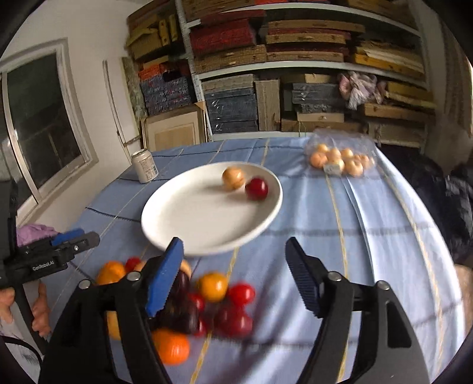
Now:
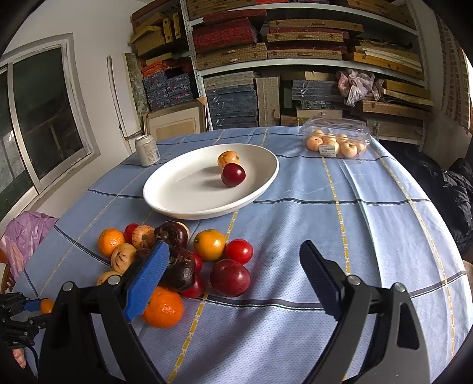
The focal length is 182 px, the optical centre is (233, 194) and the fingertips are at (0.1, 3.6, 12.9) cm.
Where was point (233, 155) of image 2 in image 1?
[234, 175]
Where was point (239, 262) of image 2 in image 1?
[241, 306]
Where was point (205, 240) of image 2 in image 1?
[207, 284]
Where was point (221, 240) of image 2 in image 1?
[223, 281]
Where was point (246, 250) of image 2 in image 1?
[248, 294]
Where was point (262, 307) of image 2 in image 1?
[264, 347]
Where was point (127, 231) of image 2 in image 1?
[128, 265]
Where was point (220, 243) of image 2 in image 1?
[222, 285]
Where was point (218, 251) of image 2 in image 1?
[221, 293]
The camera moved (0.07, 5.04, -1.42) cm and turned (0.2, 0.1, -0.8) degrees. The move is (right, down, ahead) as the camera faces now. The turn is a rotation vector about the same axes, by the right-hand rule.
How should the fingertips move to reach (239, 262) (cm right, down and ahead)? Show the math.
Same point in image 1: (241, 306)
Lens distortion: too large to triangulate
Depth ≈ 18.6 cm
Right of the camera ≈ 0.6 cm
Down from the camera ≈ 7.3 cm
From the fingertips = (right, down, depth) - fingertips = (0.6, 7.3, 18.6) - (0.1, 3.6, 12.9) = (0.5, 3.7, 5.7) cm
Between the fingers? no
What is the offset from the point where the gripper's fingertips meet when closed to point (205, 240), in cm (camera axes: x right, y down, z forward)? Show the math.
Same point in image 1: (207, 284)
Lens distortion: too large to triangulate
Depth ≈ 19.4 cm
Right of the camera ≈ -3.1 cm
Down from the camera ≈ 5.1 cm
From the fingertips = (right, down, depth) - fingertips = (-3.1, 5.1, 19.4) - (0.1, 3.6, 12.9) = (-3.2, 1.5, 6.5) cm
Between the fingers? no
